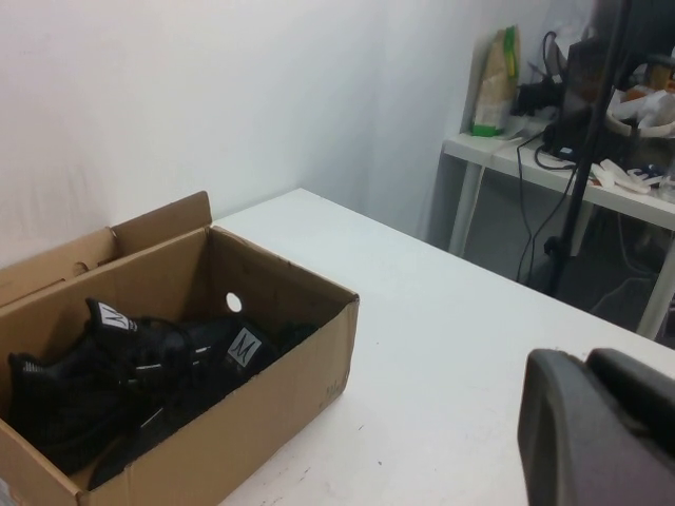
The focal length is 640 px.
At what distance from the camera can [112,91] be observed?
2.573ft

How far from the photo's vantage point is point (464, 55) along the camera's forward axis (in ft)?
4.630

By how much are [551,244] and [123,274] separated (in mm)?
785

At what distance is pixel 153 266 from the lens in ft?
2.210

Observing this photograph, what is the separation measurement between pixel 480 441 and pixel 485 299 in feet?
0.897

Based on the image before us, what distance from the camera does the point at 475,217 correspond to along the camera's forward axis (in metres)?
1.658

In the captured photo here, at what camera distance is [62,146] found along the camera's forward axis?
76.4 cm

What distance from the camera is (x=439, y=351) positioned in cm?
77.6

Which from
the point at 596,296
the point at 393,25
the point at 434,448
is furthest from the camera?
the point at 596,296

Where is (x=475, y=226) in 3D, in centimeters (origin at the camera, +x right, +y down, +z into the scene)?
(36.8, -10.8, 166.7)

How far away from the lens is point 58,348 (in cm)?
61.1

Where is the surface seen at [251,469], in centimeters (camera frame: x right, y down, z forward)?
(-7.5, 18.4, 58.5)

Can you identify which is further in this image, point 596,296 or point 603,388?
point 596,296

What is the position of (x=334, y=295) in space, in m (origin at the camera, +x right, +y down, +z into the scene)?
(0.001, 0.029, 0.644)

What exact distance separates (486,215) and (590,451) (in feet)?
5.266

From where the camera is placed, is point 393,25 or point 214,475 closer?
point 214,475

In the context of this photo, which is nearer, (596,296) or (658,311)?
(658,311)

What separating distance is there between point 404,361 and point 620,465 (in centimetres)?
68.9

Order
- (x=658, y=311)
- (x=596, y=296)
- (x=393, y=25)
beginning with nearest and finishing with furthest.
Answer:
(x=393, y=25)
(x=658, y=311)
(x=596, y=296)

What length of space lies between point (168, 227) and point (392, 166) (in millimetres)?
701

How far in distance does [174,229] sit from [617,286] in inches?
55.89

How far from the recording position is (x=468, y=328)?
82.3 centimetres

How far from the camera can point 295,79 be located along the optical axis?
1028mm
